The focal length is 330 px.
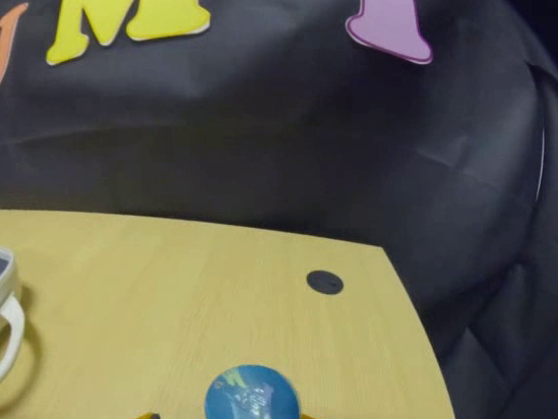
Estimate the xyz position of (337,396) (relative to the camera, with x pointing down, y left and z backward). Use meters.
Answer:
(0.194, -0.065, -0.270)

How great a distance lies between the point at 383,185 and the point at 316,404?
1.516 ft

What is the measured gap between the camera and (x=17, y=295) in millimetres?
273

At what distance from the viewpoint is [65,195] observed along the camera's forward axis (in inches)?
24.48

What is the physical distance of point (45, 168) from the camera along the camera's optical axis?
1.955ft

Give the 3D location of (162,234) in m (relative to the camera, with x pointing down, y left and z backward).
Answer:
(0.042, 0.193, -0.534)

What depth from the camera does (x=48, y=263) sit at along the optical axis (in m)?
0.41

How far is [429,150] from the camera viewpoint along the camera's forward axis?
1.901 ft

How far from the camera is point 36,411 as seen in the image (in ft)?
0.60

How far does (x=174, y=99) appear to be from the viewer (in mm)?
551

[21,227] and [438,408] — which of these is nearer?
[438,408]

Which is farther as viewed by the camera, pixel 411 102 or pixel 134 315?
pixel 411 102

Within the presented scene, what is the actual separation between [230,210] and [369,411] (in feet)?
1.56

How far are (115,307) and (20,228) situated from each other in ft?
1.21

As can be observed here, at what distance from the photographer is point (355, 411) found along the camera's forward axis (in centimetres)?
25.3

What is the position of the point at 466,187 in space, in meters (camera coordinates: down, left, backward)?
(-0.077, -0.375, -0.603)

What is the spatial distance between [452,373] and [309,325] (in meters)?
0.75

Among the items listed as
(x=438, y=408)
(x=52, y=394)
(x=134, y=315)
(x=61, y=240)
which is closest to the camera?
(x=52, y=394)

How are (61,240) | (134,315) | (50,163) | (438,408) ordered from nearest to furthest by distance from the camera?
(438,408) → (134,315) → (61,240) → (50,163)

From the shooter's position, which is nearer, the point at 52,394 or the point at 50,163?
the point at 52,394

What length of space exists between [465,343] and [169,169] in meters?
0.90

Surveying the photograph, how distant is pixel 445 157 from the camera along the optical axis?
582mm

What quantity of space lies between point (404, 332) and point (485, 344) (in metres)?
0.57
